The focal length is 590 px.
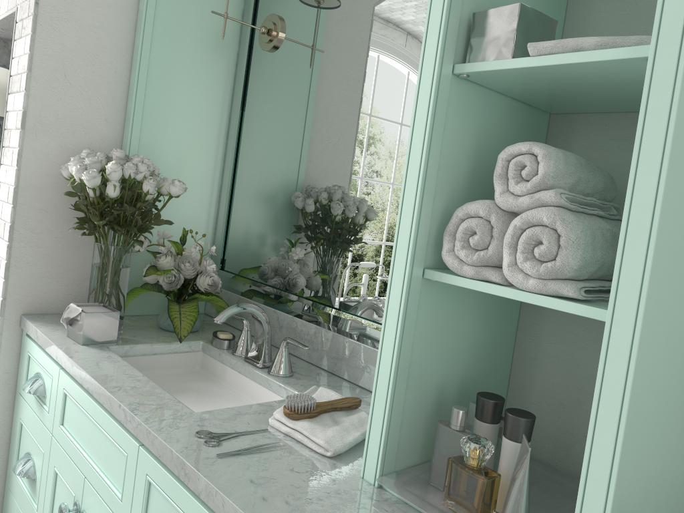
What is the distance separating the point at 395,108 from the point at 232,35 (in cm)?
102

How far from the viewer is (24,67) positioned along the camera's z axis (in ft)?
6.86

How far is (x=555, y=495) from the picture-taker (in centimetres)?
124

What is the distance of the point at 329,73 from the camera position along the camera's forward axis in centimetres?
209

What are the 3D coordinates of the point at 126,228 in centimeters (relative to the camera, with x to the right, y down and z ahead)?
(-75, -1, 207)

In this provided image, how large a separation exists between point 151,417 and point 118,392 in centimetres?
18

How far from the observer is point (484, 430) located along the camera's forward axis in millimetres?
1199

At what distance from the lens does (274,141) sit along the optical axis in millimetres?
2307

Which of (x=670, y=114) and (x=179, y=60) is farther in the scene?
(x=179, y=60)

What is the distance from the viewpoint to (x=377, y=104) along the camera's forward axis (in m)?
1.90

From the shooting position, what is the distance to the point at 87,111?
221 centimetres

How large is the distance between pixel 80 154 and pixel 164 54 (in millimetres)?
537

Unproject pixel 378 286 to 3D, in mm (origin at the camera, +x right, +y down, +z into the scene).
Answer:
(113, 172, 1841)

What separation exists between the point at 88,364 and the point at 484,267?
1208 mm

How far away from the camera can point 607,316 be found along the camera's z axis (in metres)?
0.88

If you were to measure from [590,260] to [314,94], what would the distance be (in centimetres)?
136

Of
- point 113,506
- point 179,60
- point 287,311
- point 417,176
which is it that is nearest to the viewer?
point 417,176

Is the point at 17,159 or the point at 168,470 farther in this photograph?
the point at 17,159

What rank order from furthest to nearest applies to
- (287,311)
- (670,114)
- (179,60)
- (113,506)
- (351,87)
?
(179,60) > (287,311) > (351,87) > (113,506) > (670,114)

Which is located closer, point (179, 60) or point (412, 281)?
point (412, 281)

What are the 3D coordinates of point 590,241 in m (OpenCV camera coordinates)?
(0.43, 0.02, 1.02)

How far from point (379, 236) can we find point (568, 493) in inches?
34.7

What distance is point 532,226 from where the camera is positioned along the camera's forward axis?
1.04 metres
